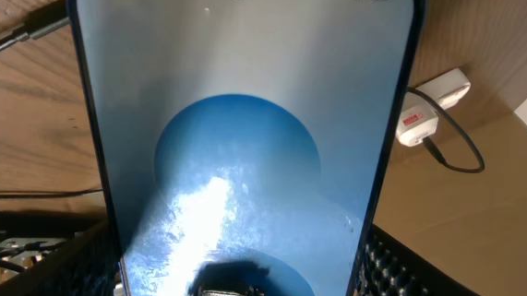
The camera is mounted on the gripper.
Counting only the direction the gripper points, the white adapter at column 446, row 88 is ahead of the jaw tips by 28.9 cm.
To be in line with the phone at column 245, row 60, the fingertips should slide 0.2 cm to the right.
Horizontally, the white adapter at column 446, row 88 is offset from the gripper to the right.
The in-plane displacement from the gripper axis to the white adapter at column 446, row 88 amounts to 25.8 cm to the right and 4.1 cm down.
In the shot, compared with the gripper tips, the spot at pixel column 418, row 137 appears higher.
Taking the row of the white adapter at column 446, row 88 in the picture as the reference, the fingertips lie below it.
